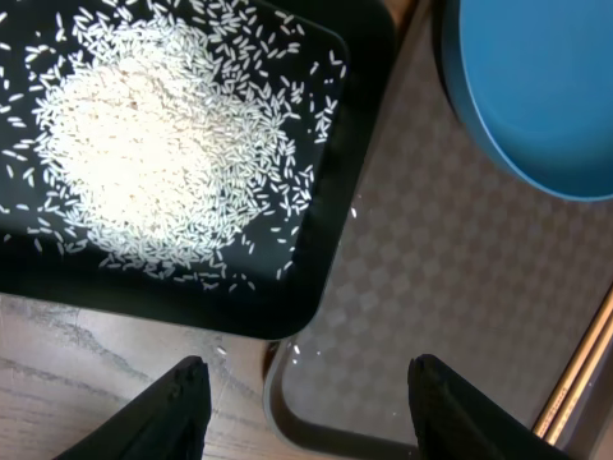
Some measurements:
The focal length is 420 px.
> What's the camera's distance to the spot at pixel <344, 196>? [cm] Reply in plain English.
In camera coordinates, the spot at pixel <344, 196> has a depth of 24.7 centimeters.
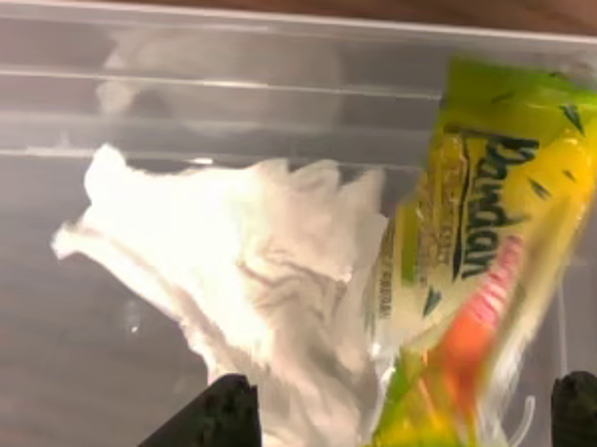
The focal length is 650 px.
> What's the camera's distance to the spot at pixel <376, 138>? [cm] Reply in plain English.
In camera coordinates, the spot at pixel <376, 138> has a depth of 25.4 centimeters.
